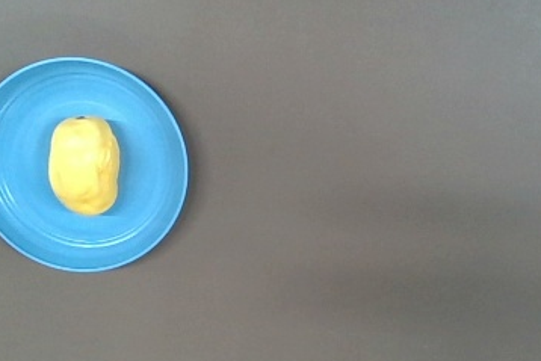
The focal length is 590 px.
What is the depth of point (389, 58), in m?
0.536
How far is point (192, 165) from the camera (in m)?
0.554
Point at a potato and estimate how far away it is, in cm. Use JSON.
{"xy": [85, 165], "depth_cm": 50.0}
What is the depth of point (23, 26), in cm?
52.1
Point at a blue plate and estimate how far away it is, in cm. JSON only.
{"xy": [12, 191], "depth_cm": 54.9}
